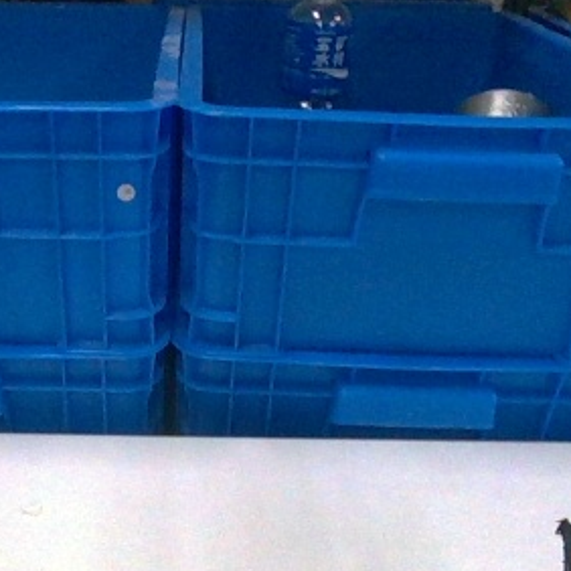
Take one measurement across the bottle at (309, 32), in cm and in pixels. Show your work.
Real size ≈ 5.6 cm
Endpoints: (286, 31), (349, 36)
Apparent size = sqrt((349 - 286)^2 + (36 - 31)^2) = 63 px
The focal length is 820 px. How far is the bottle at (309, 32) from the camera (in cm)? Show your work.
Distance from the camera = focal length * real size / apparent size = 820 * 5.6 / 63 = 72.9 cm
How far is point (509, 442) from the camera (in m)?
0.533
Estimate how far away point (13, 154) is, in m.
0.451
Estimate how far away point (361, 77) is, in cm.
82.4
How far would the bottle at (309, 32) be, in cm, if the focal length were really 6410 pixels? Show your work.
Distance from the camera = focal length * real size / apparent size = 6410 * 5.6 / 63 = 569.8 cm
